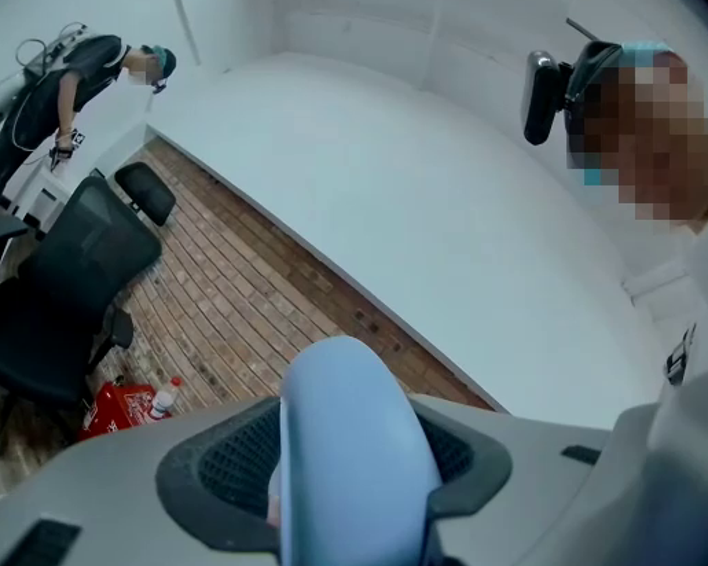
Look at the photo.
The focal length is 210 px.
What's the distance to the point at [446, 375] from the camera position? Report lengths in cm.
79.4 centimetres from the camera.

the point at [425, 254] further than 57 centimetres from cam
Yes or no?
yes

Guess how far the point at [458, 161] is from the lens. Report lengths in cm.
107.0 centimetres.

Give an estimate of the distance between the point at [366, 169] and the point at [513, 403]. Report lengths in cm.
Best guess: 121.0 centimetres.

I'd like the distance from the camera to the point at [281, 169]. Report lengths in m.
I'd estimate 0.921 metres.

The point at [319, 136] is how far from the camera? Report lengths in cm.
104.2 centimetres or so.

